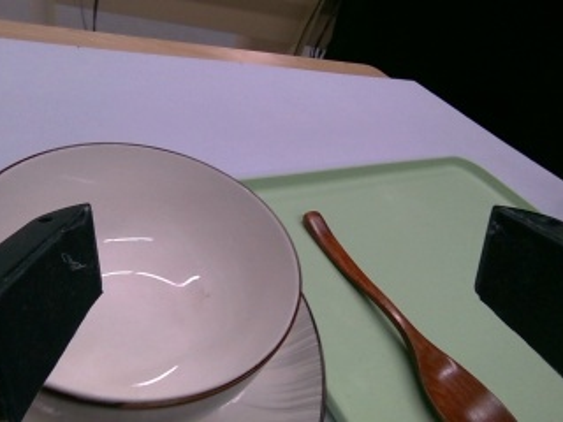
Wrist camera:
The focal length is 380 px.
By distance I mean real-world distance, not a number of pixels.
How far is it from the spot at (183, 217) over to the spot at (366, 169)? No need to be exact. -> roughly 0.24 metres
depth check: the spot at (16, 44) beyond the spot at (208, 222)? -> yes
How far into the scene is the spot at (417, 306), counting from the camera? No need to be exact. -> roughly 0.28 metres
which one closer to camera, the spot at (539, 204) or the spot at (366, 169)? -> the spot at (366, 169)
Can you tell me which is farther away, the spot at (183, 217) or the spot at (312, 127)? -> the spot at (312, 127)
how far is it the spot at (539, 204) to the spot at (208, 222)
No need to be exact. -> roughly 0.49 metres
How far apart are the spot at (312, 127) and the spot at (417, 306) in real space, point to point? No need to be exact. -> roughly 0.23 metres
